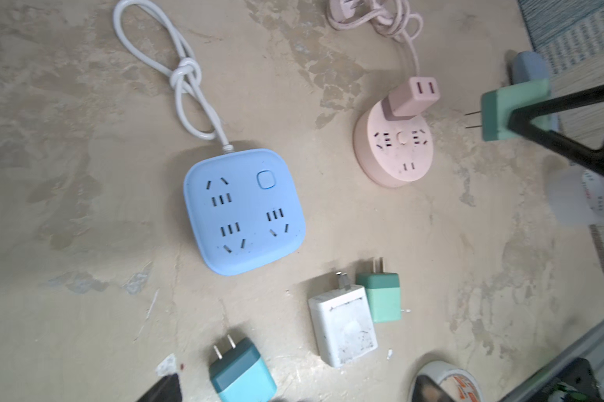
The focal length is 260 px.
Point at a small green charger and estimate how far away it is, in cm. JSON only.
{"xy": [381, 298], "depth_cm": 27.0}
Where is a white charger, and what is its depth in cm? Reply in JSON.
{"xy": [342, 327], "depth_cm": 24.4}
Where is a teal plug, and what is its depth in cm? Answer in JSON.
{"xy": [243, 378], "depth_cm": 21.1}
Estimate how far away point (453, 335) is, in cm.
33.0
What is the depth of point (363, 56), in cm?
35.5
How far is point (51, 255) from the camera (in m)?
0.201
